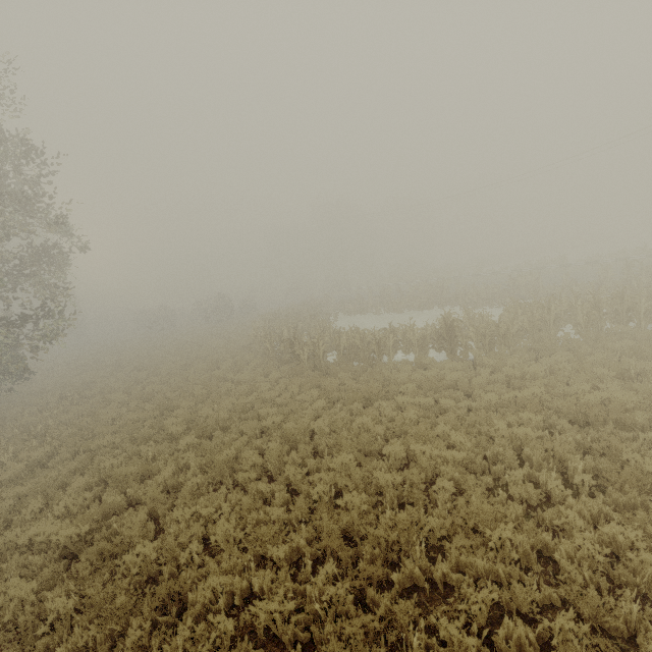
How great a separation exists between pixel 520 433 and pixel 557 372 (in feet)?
14.7

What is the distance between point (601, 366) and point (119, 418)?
58.8 ft

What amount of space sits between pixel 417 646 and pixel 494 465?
4371mm

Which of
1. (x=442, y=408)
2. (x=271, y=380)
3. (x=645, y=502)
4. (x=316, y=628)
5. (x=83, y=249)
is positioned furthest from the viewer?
(x=83, y=249)

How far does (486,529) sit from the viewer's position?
507 centimetres

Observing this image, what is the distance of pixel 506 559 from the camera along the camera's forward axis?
16.4ft

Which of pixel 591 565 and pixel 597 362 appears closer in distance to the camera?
pixel 591 565

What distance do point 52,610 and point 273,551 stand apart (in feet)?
12.2

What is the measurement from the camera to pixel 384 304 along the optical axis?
3002cm

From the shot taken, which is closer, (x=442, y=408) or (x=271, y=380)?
(x=442, y=408)

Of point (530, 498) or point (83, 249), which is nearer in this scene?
point (530, 498)

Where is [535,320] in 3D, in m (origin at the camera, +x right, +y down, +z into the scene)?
(8.92, -0.24, 13.89)

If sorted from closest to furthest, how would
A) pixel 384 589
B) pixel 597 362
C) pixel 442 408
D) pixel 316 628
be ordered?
pixel 316 628, pixel 384 589, pixel 442 408, pixel 597 362

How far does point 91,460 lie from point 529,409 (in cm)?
1285

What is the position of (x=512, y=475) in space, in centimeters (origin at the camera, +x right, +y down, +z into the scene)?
(394, 314, 686)

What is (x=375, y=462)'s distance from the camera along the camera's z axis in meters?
7.59

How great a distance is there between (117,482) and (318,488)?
5.72m

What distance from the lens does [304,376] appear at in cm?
1497

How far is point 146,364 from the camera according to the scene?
22969 mm

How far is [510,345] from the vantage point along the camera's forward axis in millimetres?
13734

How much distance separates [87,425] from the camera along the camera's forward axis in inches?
510

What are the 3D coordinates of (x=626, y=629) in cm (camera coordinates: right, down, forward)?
(357, 361, 388)

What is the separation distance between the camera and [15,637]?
5273mm
